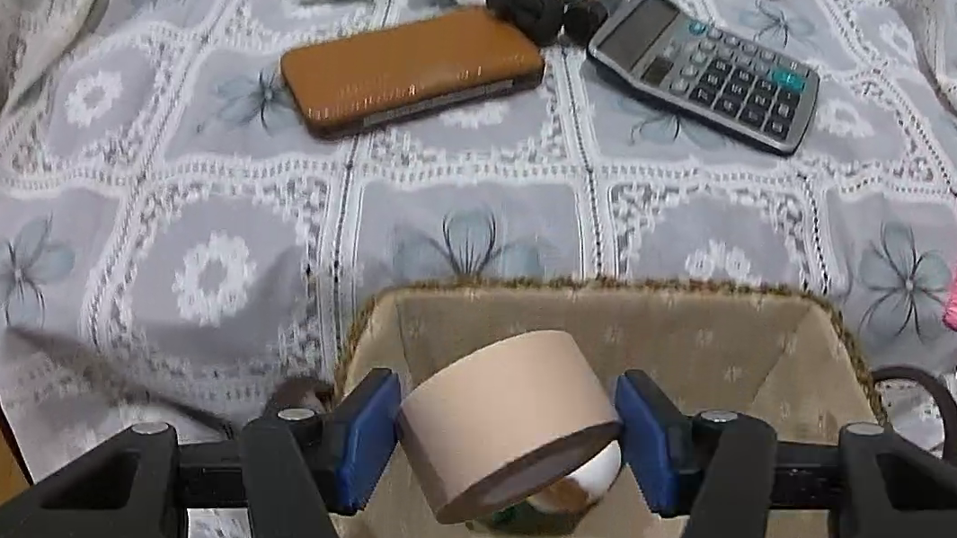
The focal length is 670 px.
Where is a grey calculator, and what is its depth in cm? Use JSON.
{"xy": [704, 72], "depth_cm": 41.2}
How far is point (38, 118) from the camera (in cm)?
34.9
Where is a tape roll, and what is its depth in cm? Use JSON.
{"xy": [511, 434], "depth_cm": 12.3}
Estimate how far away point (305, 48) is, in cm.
38.2
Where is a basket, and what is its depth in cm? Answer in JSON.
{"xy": [820, 324], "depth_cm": 30.2}
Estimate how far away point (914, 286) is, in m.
0.32
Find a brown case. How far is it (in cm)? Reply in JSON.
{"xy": [412, 72], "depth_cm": 37.6}
